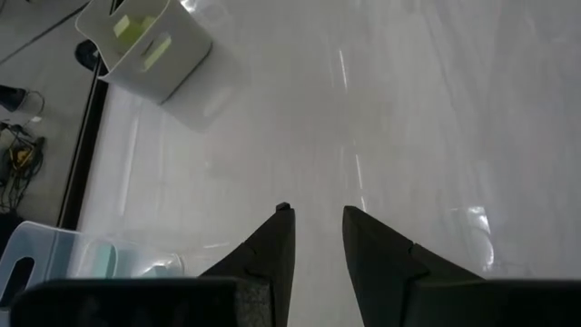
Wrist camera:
The spot at pixel [244, 105] is how far from the camera?
Answer: around 13.3 inches
The grey tray near [172, 63] is how far from the camera?
Answer: around 14.8 inches
The spot at pixel [22, 45] is how far from the camera?
Answer: around 145.5 inches
The spot at pixel [403, 253] is how far from the camera?
Answer: around 2.7 inches
The spot at pixel [482, 254] is how far from the camera?
Answer: around 7.6 inches
The spot at pixel [191, 134] is how far from the camera?
Answer: around 14.3 inches
Calculate the distance from the spot at pixel [257, 18] to the grey tray near [172, 63].
Answer: around 4.8 inches
Judging by depth only, is the spot at pixel [257, 18] nearer to the viewer than the spot at pixel [290, 270]? Answer yes or no.
Answer: no
